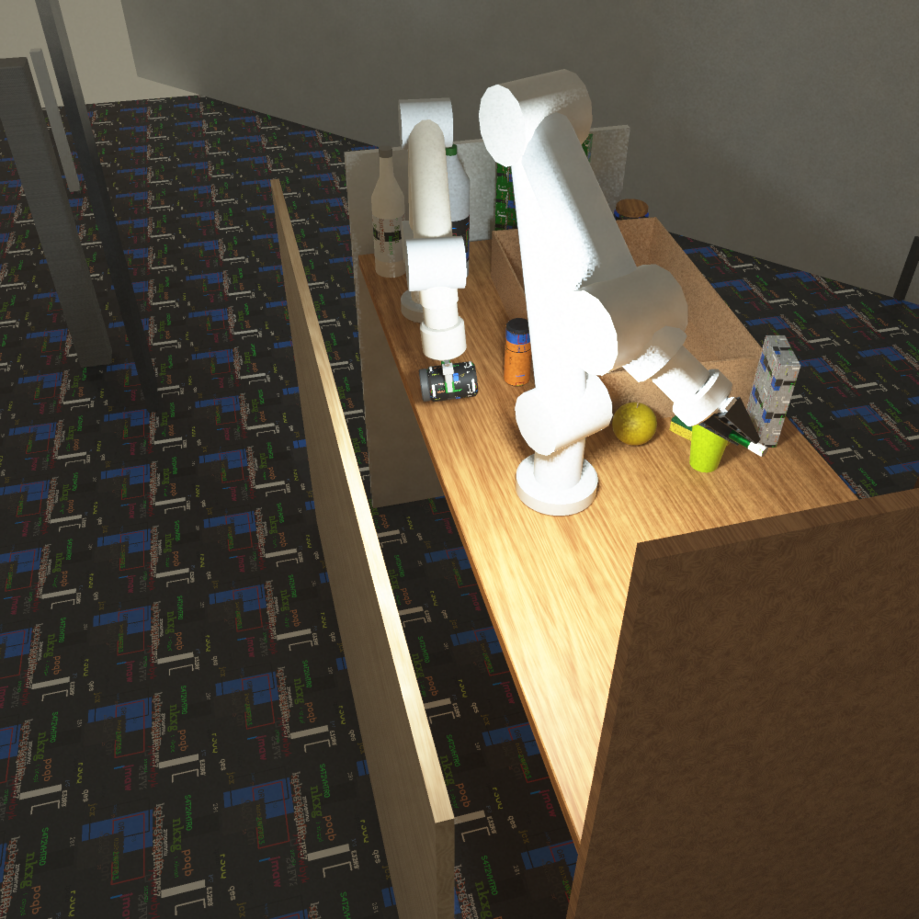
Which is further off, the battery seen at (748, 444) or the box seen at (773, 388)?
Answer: The box.
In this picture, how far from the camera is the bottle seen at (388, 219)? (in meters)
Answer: 2.07 m.
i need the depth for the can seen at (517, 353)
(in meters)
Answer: 1.78 m.
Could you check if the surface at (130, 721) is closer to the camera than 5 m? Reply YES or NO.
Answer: YES.
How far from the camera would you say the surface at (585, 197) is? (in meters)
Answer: 1.16 m.
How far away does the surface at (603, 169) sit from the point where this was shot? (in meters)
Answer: 2.30 m.
